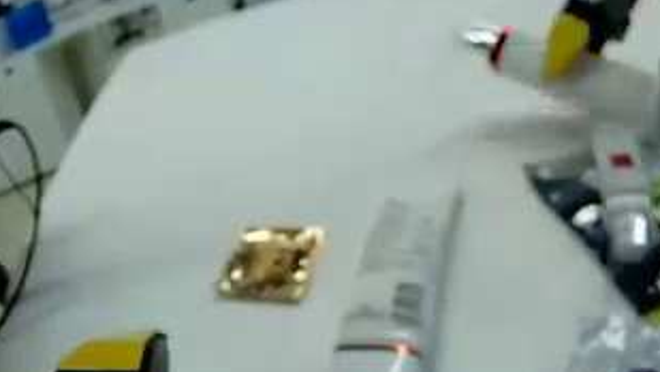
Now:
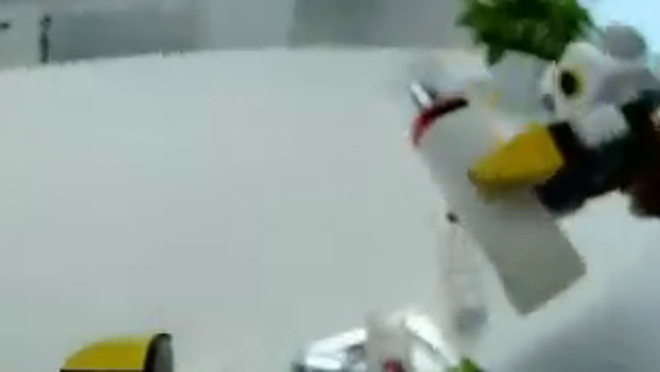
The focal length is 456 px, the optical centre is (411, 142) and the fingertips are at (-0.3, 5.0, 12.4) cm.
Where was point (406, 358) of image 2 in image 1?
[632, 152]
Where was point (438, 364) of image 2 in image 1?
out of view
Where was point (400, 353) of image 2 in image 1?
[628, 151]
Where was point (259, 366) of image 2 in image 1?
[492, 183]
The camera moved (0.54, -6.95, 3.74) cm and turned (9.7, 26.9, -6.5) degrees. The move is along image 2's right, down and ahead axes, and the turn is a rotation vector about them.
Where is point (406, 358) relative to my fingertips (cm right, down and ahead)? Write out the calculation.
In image 1: (632, 152)
Lens distortion: too large to triangulate
Depth by eye: about 25.8 cm
Right of the camera: about -0.3 cm
Down from the camera: about 13.2 cm
From the fingertips = (right, down, depth) - fingertips = (-0.3, 13.2, 25.8) - (-0.3, 5.0, 12.4) = (0.0, 8.2, 13.4) cm
Between the fingers? no
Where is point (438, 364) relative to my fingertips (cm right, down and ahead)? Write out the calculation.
In image 1: out of view, so can't triangulate
Depth by eye: about 29.7 cm
Right of the camera: about 2.0 cm
Down from the camera: about 15.8 cm
From the fingertips = (right, down, depth) - fingertips = (2.0, 15.8, 29.7) - (-0.3, 5.0, 12.4) = (2.3, 10.8, 17.3) cm
Between the fingers? no
